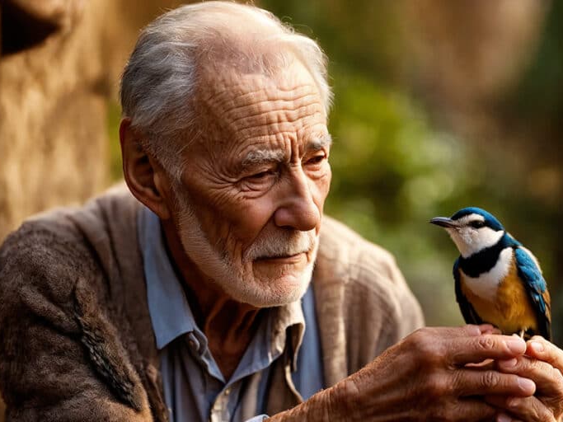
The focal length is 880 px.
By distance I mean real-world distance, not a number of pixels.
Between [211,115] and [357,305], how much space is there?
86 centimetres

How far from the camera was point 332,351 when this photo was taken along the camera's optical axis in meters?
2.80

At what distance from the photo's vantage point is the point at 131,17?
268 inches

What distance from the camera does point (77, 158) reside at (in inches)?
155

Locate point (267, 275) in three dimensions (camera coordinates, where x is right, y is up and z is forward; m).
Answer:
(-0.04, -0.19, 2.53)

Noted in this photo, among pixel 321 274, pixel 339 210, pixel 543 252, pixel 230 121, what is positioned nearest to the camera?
pixel 230 121

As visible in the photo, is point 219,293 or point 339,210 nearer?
point 219,293

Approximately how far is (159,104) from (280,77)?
0.35m

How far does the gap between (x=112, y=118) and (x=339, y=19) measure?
16.9 ft

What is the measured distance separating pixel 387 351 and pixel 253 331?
2.11 feet

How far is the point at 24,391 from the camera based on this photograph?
2.45 meters

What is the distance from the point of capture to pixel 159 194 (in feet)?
8.71

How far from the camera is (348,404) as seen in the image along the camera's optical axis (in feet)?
7.53

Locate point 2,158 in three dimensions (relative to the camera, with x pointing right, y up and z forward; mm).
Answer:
(-1076, 202, 3390)

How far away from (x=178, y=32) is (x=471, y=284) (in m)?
1.10

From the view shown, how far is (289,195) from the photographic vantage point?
2461 millimetres

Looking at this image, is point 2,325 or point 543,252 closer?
point 2,325

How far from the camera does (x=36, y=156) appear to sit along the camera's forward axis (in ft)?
12.0

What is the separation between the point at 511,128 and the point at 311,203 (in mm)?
9708

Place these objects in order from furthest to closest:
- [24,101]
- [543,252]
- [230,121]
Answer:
[543,252] > [24,101] > [230,121]

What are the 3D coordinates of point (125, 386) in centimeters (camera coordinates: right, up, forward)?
(-44, -50, 247)

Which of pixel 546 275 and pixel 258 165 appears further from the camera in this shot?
pixel 546 275

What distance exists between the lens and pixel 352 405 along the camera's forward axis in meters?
2.29
